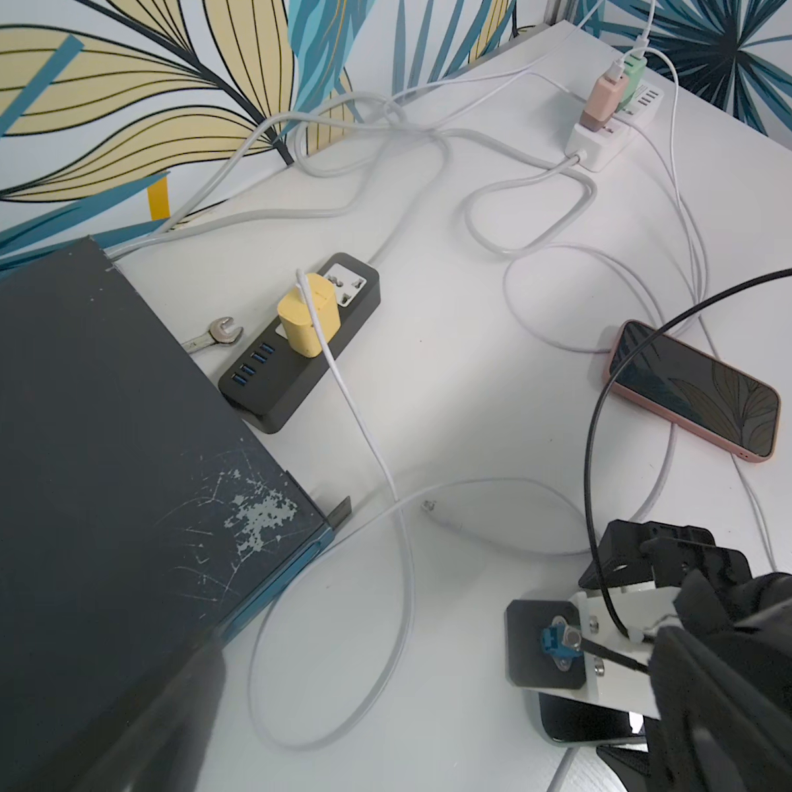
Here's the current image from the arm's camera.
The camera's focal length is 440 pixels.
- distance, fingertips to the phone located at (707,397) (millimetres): 379
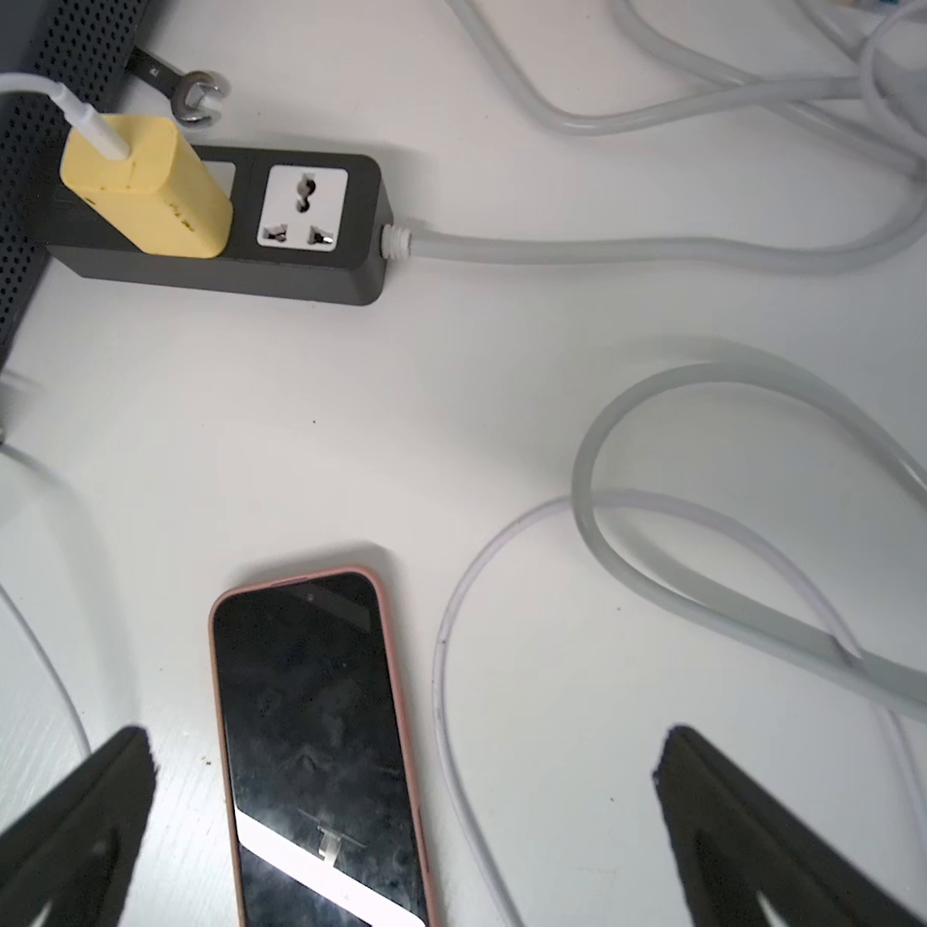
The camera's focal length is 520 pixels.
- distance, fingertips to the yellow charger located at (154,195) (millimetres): 179
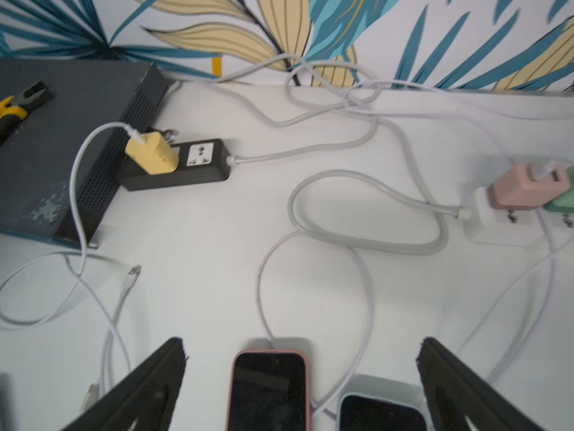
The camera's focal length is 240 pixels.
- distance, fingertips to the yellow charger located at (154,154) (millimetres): 293
